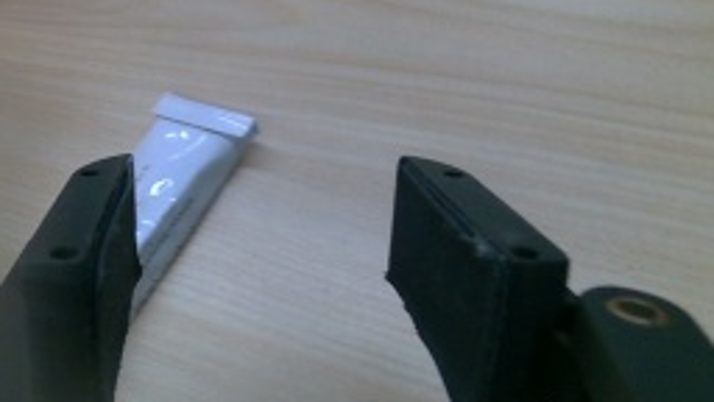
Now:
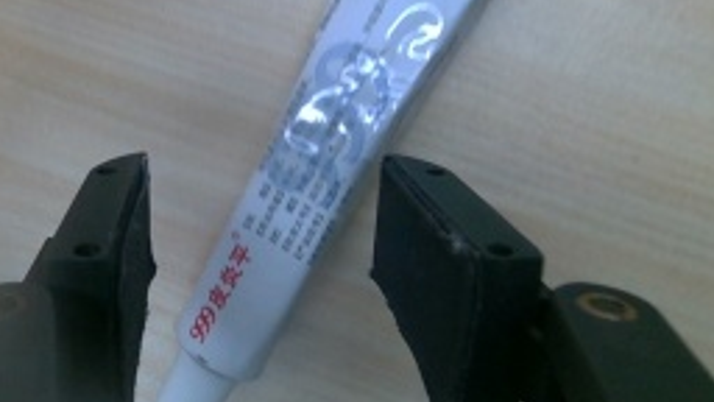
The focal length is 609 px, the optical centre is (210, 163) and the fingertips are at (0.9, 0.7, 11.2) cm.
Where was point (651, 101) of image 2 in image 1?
[332, 250]
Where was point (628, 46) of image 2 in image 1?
[314, 213]
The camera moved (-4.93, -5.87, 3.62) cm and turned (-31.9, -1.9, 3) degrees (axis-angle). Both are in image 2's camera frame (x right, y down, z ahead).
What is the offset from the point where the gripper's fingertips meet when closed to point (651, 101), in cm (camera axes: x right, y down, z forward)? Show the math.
In image 1: (332, 250)
Lens distortion: small
Without the rotation = (332, 250) rotated by (31.9, 1.9, -3) degrees = (360, -114)
Shift in x = 360 − 651 = -291 px
Pixels from centre = 360 − 210 = 150 px
Depth = (focal length × move right − pixels from centre × move ahead) ÷ shift = (609 × (-4.93) − 150 × 3.62) ÷ (-291) = (-3002.37 − 543) ÷ (-291) = -3545.37 ÷ (-291) = 12.2 cm
Right of the camera = (x − centre x) × depth ÷ focal length = (651 − 210) × 12.2 ÷ 609 = 8.8 cm
Down from the camera = (y − centre y) × depth ÷ focal length = (101 − 163) × 12.2 ÷ 609 = -1.2 cm
Offset = (right, down, depth) − fingertips = (8.8, -1.2, 12.2) − (0.9, 0.7, 11.2) = (7.9, -1.9, 1.0) cm
If I closed now, would that point be between the fingertips? no
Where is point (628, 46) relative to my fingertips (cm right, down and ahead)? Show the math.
In image 1: (314, 213)
Lens distortion: small
Without the rotation = (314, 213) rotated by (31.9, 1.9, -3) degrees = (343, -158)
Shift in x = 343 − 628 = -285 px
Pixels from centre = 343 − 210 = 133 px
Depth = (focal length × move right − pixels from centre × move ahead) ÷ shift = (609 × (-4.93) − 133 × 3.62) ÷ (-285) = (-3002.37 − 481.46) ÷ (-285) = -3483.83 ÷ (-285) = 12.2 cm
Right of the camera = (x − centre x) × depth ÷ focal length = (628 − 210) × 12.2 ÷ 609 = 8.4 cm
Down from the camera = (y − centre y) × depth ÷ focal length = (46 − 163) × 12.2 ÷ 609 = -2.3 cm
Offset = (right, down, depth) − fingertips = (8.4, -2.3, 12.2) − (0.9, 0.7, 11.2) = (7.5, -3.0, 1.0) cm
If I closed now, would that point be between the fingertips? no
